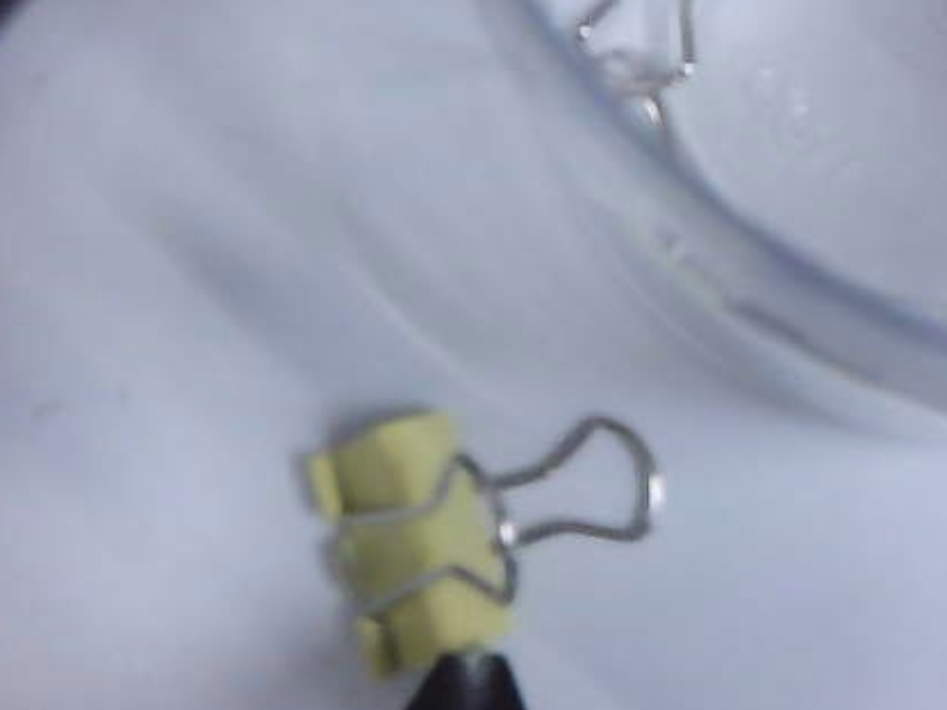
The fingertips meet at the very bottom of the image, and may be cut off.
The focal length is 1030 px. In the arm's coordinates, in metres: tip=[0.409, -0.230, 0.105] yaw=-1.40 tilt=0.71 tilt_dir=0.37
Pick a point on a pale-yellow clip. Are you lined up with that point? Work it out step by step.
Pale-yellow clip: at (417, 535)
Where the gripper would land if lowered vertically: (528, 646)
Error right in the picture ≈ -0.012 m
Error up in the picture ≈ 0.011 m
Picture right, in the arm's axes = (cos(yaw), sin(yaw)) = (cos(-1.40), sin(-1.40)) = (0.170, -0.985)
Picture up, in the arm's axes = (-sin(yaw), cos(yaw)) = (0.985, 0.170)
Move = error right · picture right + error up · picture up = -0.012 · (0.170, -0.985) + 0.011 · (0.985, 0.170) = (0.009, 0.014) m
Goal = tip + move = (0.409, -0.230) + (0.009, 0.014) = (0.418, -0.216) m
Length of the move = √(0.009² + 0.014²) = 0.017 m
Lined up (within 0.02 m)? 0.017 < 0.02, so yes
